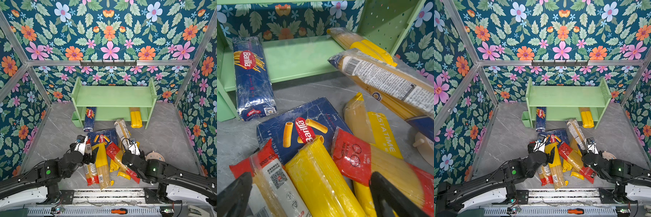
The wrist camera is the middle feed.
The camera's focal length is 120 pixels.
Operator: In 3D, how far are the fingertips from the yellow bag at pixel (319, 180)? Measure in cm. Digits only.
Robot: 14.3
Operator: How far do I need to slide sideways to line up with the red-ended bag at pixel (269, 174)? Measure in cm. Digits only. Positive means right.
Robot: -7.1
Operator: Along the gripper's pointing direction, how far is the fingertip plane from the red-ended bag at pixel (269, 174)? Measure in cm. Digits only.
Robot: 7.9
